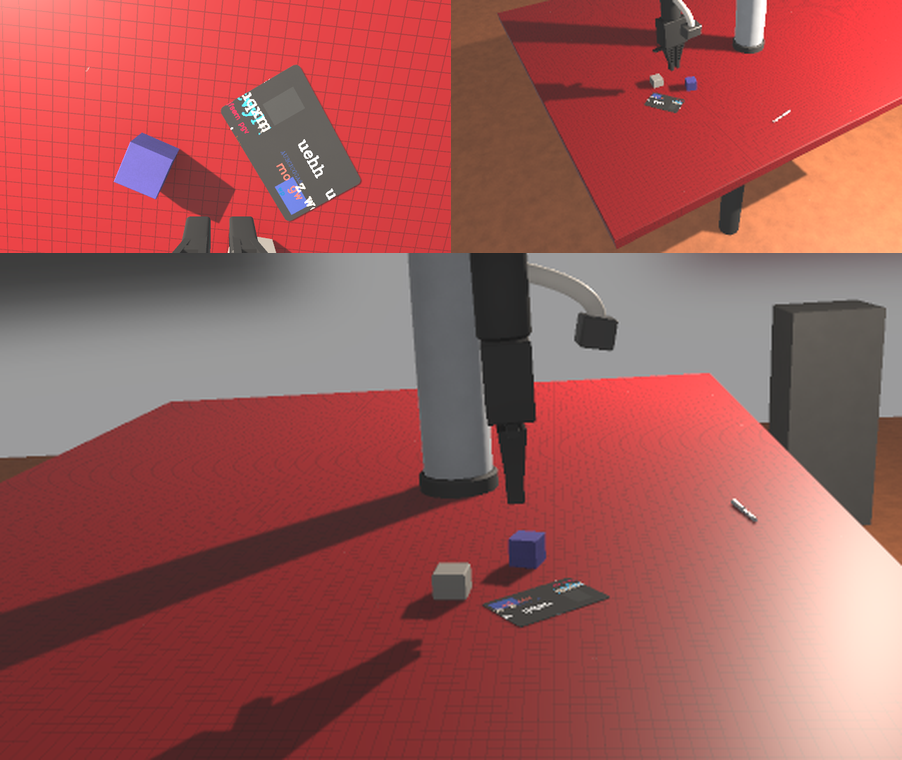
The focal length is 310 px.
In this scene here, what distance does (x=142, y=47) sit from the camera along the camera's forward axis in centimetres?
18.0

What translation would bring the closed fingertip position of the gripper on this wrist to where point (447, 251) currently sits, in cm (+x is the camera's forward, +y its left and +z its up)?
(8.2, -15.0, -4.1)

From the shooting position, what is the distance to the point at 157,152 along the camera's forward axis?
0.552 ft

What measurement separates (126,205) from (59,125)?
6.3cm

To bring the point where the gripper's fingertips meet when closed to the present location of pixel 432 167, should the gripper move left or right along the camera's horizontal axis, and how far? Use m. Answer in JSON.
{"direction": "right", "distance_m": 0.132}

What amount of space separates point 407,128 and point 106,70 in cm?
18.5

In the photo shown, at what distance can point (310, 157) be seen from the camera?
19.2 cm

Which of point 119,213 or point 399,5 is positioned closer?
point 399,5

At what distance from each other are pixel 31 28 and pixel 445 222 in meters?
0.281

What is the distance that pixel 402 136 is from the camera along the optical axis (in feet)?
0.627

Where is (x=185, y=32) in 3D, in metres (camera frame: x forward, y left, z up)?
(0.179, 0.023, 0.054)

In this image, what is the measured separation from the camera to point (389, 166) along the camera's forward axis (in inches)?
7.66

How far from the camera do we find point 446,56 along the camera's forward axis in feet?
0.599

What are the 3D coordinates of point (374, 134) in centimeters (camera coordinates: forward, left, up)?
(19.1, -9.1, -0.5)

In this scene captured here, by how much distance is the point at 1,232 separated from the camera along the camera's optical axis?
201 millimetres

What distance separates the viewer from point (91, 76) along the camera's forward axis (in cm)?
18.3

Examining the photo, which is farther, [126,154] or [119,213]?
[119,213]

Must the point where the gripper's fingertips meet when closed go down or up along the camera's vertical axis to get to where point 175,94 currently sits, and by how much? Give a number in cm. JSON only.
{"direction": "up", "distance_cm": 6.2}

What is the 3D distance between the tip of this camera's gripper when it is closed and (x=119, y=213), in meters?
0.100

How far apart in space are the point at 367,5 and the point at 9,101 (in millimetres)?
217

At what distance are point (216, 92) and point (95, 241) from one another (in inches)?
4.95

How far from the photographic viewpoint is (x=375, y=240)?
20.4cm

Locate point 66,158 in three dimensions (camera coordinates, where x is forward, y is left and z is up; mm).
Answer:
(192, 98, -19)

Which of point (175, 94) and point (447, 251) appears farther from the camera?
point (447, 251)
